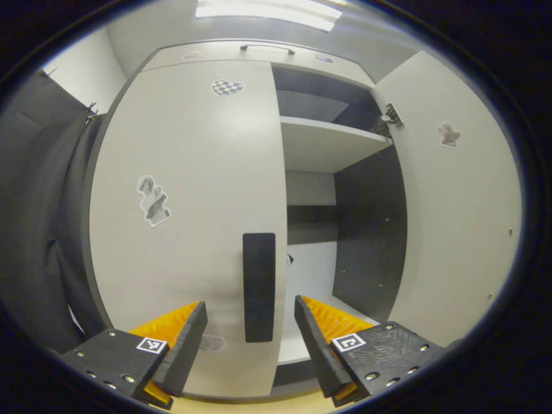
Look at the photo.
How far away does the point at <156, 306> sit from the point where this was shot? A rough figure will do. It's 16 cm away.
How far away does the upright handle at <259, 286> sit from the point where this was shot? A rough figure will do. It's 16 cm away.
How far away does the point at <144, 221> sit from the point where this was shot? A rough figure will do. It's 17 cm away.
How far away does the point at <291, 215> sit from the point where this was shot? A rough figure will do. It's 49 cm away.
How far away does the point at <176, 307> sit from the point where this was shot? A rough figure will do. It's 17 cm away.
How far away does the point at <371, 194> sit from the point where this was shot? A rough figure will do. It's 39 cm away.
